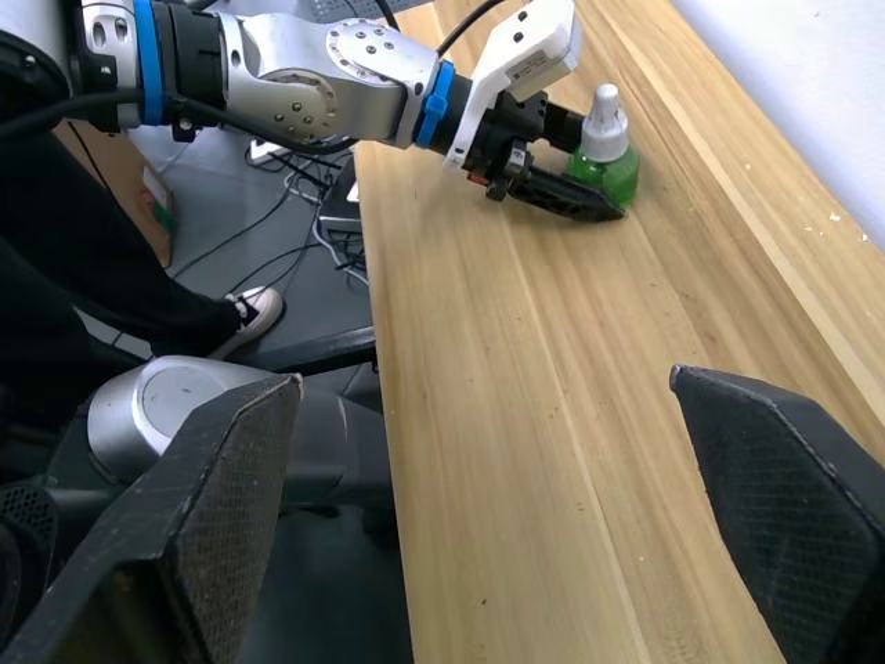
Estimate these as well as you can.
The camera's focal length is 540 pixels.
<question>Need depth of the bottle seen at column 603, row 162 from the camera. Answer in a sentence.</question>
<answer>From where the picture was taken, the bottle seen at column 603, row 162 is about 35.4 cm away.</answer>
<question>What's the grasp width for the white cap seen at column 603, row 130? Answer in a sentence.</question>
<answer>To grasp the white cap seen at column 603, row 130, the gripper must open about 2.8 cm.</answer>
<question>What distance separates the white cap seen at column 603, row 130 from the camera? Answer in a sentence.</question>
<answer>Looking through the camera, the white cap seen at column 603, row 130 is about 33.9 cm away.</answer>
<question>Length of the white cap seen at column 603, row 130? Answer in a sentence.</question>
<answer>A ruler laid along the white cap seen at column 603, row 130 would read about 4.8 cm.</answer>
